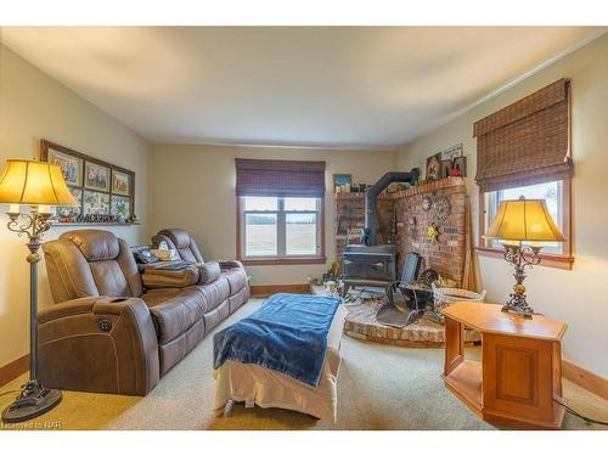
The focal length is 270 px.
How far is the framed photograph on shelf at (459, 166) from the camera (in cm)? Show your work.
Edges: (461, 156), (461, 177)
Physical span ≈ 25.0 cm
Span in pixels = 177 - 156 = 21 px
Depth = focal length * physical span / span in pixels = 270 * 25.0 / 21 = 321.4 cm
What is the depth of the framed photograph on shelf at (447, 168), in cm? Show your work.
Edges: (447, 159), (446, 177)
Physical span ≈ 23.0 cm
Span in pixels = sqrt((447 - 446)^2 + (177 - 159)^2) = 18 px
Depth = focal length * physical span / span in pixels = 270 * 23.0 / 18 = 345.0 cm
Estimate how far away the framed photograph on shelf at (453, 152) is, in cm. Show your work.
Edges: (441, 156), (464, 148)
Physical span ≈ 30.1 cm
Span in pixels = sqrt((464 - 441)^2 + (156 - 148)^2) = 24 px
Depth = focal length * physical span / span in pixels = 270 * 30.1 / 24 = 338.6 cm
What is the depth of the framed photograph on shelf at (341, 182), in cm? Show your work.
Edges: (332, 182), (351, 182)
Physical span ≈ 32.3 cm
Span in pixels = 351 - 332 = 19 px
Depth = focal length * physical span / span in pixels = 270 * 32.3 / 19 = 459.0 cm
